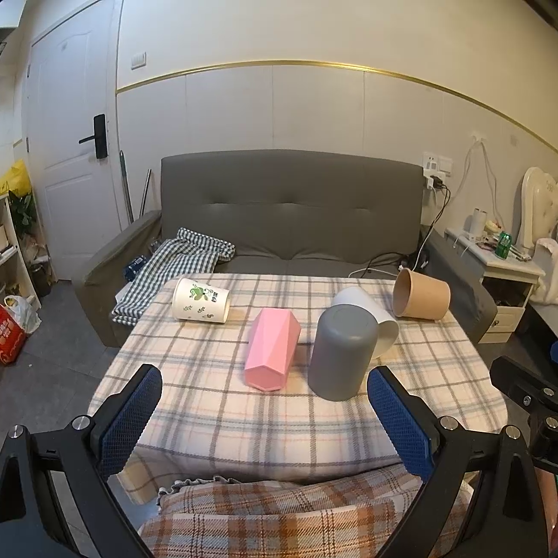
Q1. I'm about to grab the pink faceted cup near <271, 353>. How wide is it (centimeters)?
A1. 5.7cm

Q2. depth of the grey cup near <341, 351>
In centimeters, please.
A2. 25.5cm

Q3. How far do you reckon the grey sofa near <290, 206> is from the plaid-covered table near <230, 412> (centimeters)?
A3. 90.9cm

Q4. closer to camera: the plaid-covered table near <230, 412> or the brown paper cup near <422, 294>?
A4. the plaid-covered table

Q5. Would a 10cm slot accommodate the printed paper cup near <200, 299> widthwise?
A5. yes

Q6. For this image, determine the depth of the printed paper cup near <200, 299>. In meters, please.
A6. 0.395m

